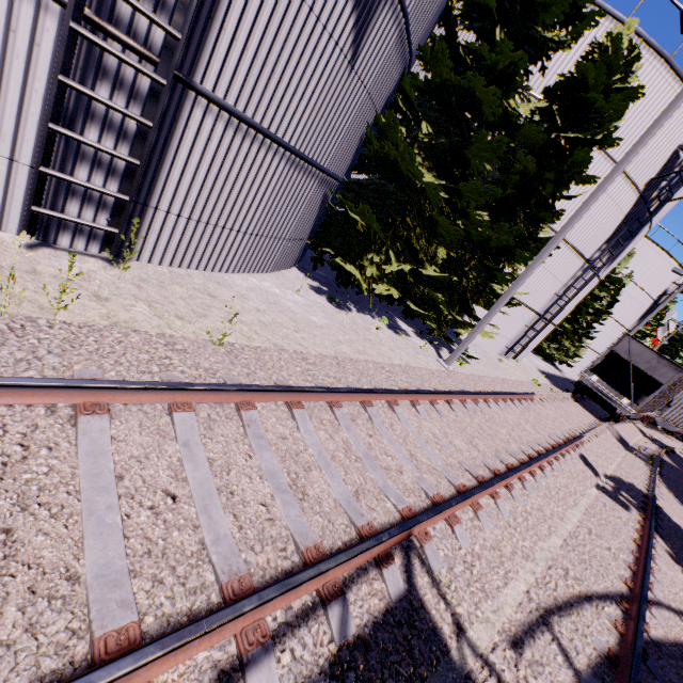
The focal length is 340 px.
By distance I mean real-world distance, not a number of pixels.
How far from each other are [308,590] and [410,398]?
4490 millimetres

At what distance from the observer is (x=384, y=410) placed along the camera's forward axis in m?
6.06

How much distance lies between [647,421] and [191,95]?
121 ft

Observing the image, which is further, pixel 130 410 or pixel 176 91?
pixel 176 91

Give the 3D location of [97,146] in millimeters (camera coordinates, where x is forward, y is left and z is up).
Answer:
(4164, 2973, 2375)

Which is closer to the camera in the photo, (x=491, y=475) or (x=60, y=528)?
(x=60, y=528)

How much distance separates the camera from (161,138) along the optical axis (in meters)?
4.82

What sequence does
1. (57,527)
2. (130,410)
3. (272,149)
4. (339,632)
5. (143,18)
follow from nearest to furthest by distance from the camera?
(57,527) < (339,632) < (130,410) < (143,18) < (272,149)

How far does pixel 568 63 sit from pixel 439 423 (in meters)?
14.4

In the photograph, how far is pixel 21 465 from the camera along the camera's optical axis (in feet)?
8.05

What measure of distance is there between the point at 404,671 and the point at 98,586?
8.21 feet

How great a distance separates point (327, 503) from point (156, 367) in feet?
7.98

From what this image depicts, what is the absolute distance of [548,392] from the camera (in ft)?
54.1

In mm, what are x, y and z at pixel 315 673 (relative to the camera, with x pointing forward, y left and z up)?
(2457, 188, -2392)

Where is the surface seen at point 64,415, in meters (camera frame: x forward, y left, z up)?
(2.90, 2.35, -0.63)

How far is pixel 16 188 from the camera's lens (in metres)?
4.30

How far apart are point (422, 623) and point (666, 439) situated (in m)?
41.6

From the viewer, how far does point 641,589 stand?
569 centimetres

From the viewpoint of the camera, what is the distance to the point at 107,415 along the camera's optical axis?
3021mm

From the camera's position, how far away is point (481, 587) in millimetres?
4121

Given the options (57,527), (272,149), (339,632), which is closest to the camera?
(57,527)

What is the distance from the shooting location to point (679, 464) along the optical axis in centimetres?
2206

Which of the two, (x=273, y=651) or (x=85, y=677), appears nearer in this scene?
(x=85, y=677)
